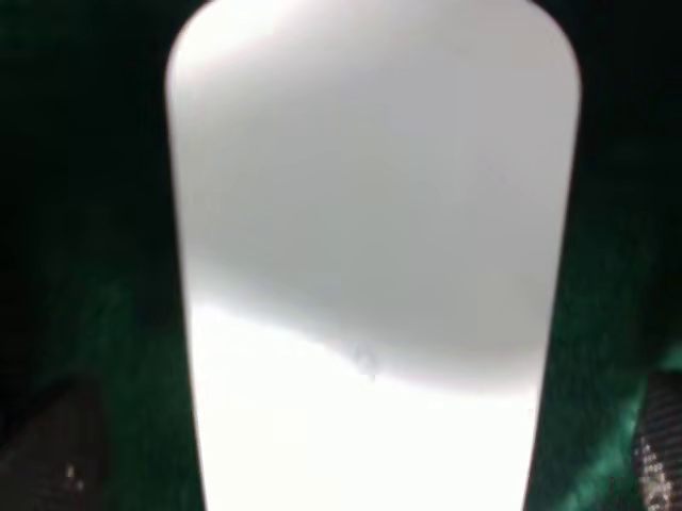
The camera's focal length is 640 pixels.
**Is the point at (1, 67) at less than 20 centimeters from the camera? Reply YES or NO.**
YES

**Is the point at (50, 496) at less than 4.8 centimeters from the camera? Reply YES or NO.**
NO

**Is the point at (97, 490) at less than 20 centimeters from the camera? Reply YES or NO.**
YES

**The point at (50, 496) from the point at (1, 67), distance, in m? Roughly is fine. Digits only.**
0.08

